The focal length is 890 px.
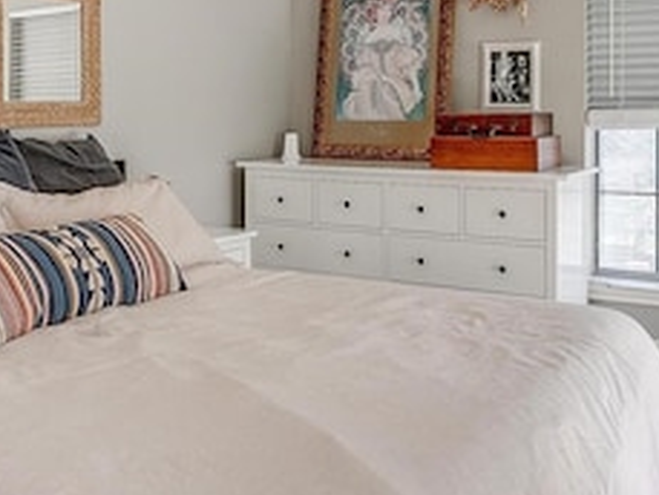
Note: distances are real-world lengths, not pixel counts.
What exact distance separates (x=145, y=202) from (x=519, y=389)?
1413 millimetres

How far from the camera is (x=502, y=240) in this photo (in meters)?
3.88

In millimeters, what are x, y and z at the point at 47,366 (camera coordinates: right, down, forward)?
(-600, 249, 1873)

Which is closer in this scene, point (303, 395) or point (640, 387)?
point (303, 395)

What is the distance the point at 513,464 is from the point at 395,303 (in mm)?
985

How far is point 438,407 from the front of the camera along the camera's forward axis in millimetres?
1713

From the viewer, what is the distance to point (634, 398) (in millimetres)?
2181

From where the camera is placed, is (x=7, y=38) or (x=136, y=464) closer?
(x=136, y=464)

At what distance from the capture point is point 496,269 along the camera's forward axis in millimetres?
3913

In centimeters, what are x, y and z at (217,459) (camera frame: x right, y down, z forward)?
(-18, 32, 142)

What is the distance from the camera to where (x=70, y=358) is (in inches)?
76.4

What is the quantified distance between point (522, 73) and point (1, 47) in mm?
2410

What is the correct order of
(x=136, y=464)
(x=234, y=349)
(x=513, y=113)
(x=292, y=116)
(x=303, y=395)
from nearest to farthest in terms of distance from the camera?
(x=136, y=464) → (x=303, y=395) → (x=234, y=349) → (x=513, y=113) → (x=292, y=116)

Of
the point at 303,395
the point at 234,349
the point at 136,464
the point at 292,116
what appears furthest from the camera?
the point at 292,116

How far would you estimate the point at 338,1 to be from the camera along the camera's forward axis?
4619 mm

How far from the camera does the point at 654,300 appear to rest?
421cm

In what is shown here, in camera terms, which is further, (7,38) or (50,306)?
(7,38)

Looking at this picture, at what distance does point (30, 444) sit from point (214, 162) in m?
2.95

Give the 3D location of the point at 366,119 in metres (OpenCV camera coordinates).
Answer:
(0.18, -0.67, 4.58)

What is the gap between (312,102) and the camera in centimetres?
483

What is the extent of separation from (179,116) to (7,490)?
291 cm

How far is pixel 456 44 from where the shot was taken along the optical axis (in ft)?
14.4

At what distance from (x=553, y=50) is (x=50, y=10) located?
231 centimetres
